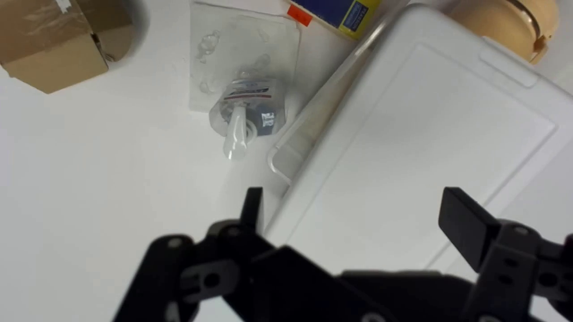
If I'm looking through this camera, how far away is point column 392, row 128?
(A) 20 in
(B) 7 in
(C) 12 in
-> (C) 12 in
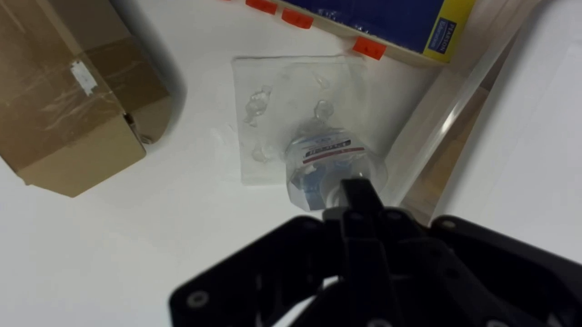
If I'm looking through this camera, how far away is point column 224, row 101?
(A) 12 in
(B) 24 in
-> (A) 12 in
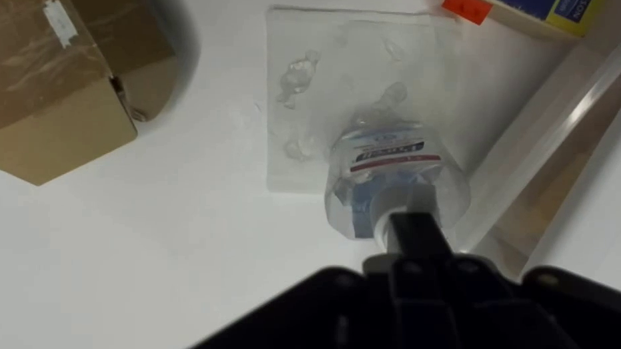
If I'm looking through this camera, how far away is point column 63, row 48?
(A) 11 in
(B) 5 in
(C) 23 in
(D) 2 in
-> (A) 11 in
